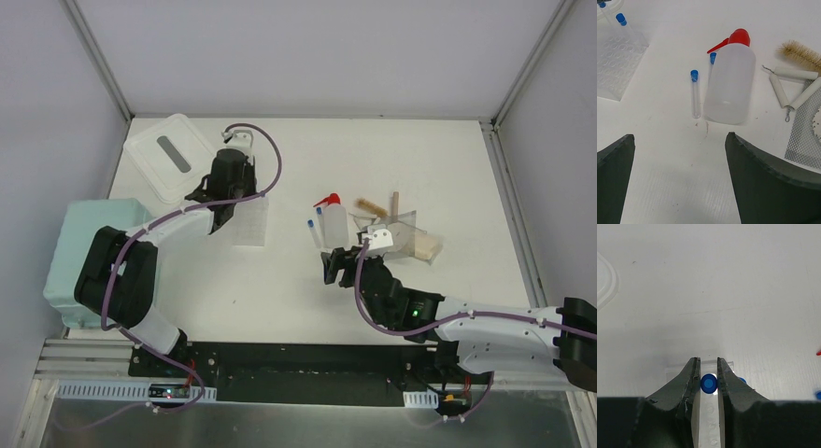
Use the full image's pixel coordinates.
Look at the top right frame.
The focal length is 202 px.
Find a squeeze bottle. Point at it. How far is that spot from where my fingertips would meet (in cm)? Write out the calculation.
Where the fingertips would meet: at (680, 137), depth ≈ 14.9 cm
Squeeze bottle: at (729, 84), depth ≈ 25.6 cm
Ahead = object depth - fingertip depth = 25.6 - 14.9 = 10.7 cm
Right of the fingertips ≈ 6.2 cm
Down from the fingertips ≈ -5.5 cm
Straight-line distance = √(ahead² + right² + down²) = √(10.7² + 6.2² + (-5.5)²) = 13.5 cm
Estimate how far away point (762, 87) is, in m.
0.302
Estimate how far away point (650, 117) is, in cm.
32.6
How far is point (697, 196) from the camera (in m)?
0.256
